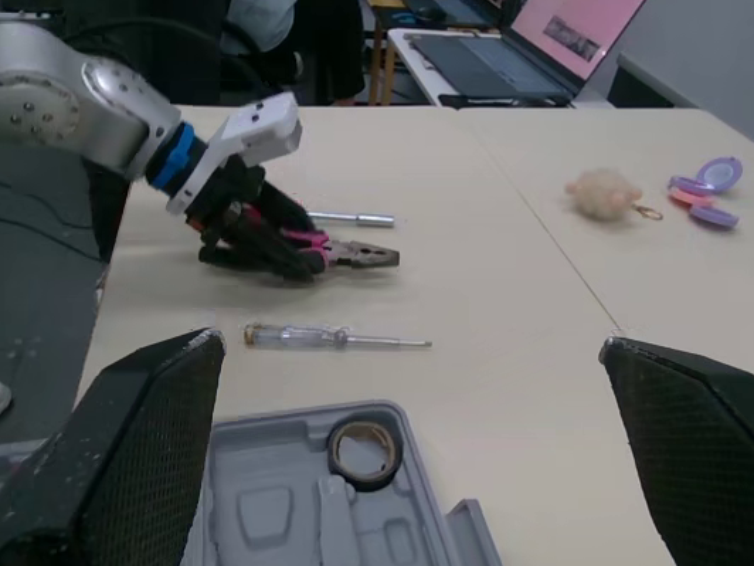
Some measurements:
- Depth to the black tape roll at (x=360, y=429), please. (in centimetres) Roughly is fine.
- It's roughly 32 cm from the lens.
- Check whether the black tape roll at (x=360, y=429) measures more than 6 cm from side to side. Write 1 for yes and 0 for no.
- 0
